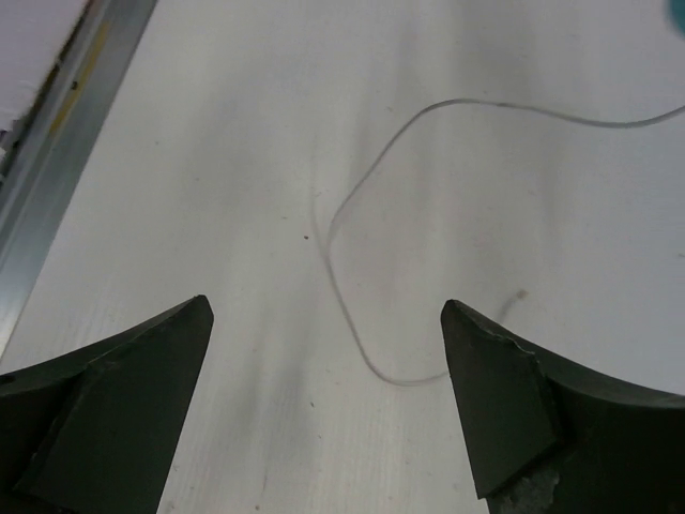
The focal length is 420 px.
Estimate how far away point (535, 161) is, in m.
0.398
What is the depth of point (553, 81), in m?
0.444
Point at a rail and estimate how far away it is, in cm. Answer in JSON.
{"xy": [64, 118], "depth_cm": 28.0}
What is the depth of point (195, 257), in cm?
27.5
